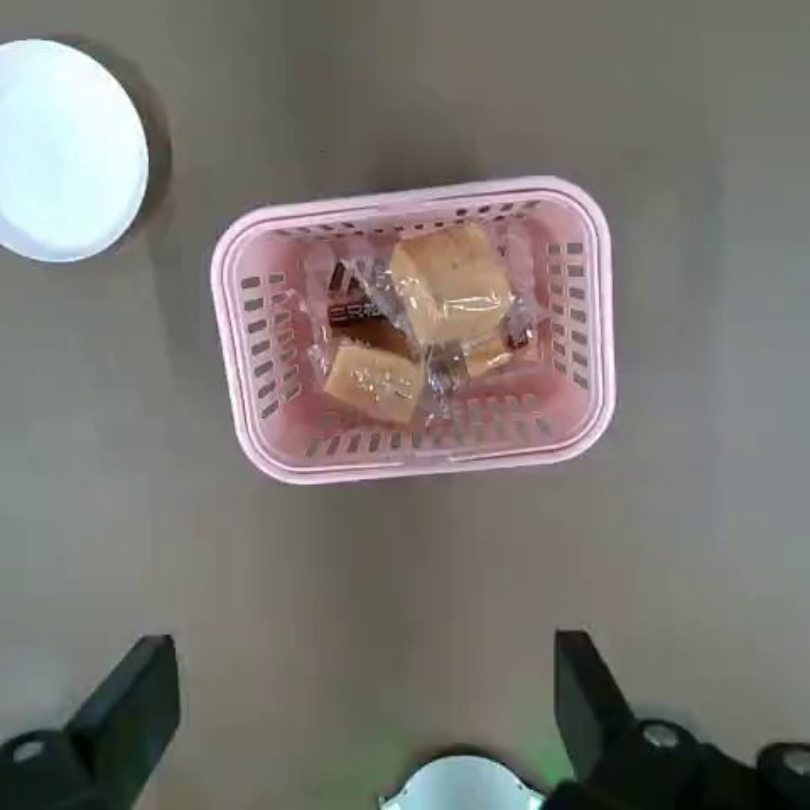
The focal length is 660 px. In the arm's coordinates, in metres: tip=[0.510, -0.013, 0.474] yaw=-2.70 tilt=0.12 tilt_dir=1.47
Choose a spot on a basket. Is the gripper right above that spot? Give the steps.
Basket: pixel (415, 446)
Going straight down, the gripper lands at: (425, 378)
Error right in the picture ≈ -0.007 m
Error up in the picture ≈ -0.053 m
Picture right, in the arm's axes = (cos(yaw), sin(yaw)) = (cos(-2.70), sin(-2.70)) = (-0.904, -0.427)
Picture up, in the arm's axes = (-sin(yaw), cos(yaw)) = (0.427, -0.904)
Move = error right × picture right + error up × picture up = -0.007 × (-0.904, -0.427) + (-0.053) × (0.427, -0.904) = (-0.016, 0.051) m
Target = tip + move = (0.510, -0.013) + (-0.016, 0.051) = (0.494, 0.038) m
Length of the move = √((-0.016)² + 0.051²) = 0.053 m
Lined up (within 0.02 m)? 0.053 ≥ 0.02, so no
